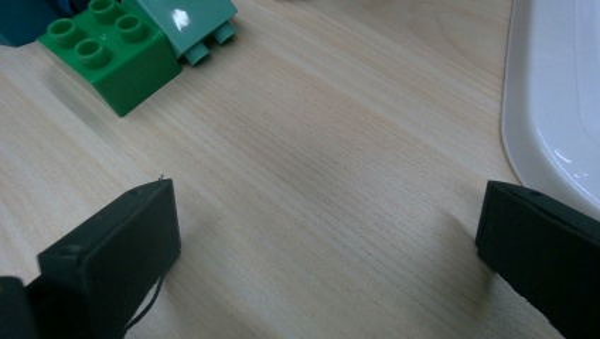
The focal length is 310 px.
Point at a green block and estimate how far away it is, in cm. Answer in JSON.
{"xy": [109, 44], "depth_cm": 11.0}
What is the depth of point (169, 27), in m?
0.114
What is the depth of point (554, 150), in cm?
9.8
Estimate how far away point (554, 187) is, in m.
0.096
